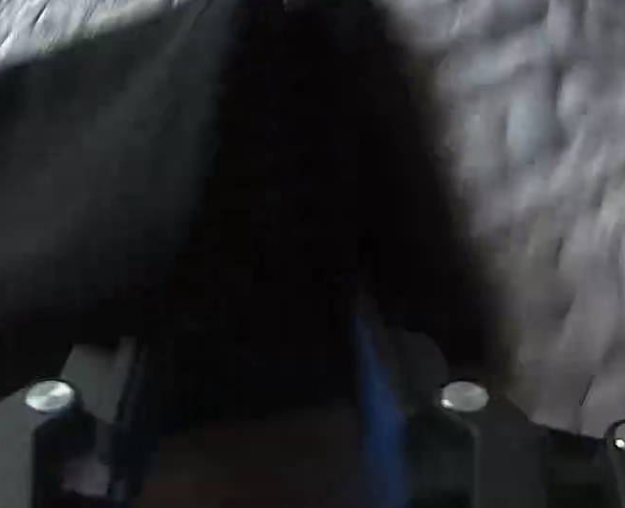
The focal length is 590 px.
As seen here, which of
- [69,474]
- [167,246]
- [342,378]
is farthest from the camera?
[342,378]

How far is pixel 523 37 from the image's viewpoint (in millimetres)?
142

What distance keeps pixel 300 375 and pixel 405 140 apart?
6.2cm

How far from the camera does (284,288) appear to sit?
4.75 inches

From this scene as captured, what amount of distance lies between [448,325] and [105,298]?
7.5 cm

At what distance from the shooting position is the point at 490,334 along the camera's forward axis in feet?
0.425

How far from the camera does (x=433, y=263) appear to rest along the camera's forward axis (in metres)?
0.135

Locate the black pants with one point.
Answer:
(22, 188)

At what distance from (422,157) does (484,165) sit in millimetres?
16

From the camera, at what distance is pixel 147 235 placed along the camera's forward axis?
4.29 inches

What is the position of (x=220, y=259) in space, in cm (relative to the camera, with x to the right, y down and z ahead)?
(-1.8, 0.1, 11.3)

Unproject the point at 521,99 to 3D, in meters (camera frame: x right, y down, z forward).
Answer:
(0.054, -0.037, 0.139)

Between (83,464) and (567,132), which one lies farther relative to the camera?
(567,132)

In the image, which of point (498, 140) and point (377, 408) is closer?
point (377, 408)

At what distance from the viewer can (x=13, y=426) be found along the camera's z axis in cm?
7.2

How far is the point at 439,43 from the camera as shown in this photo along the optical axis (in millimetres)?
147

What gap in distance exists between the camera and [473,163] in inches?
5.45

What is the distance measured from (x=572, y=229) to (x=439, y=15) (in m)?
0.068
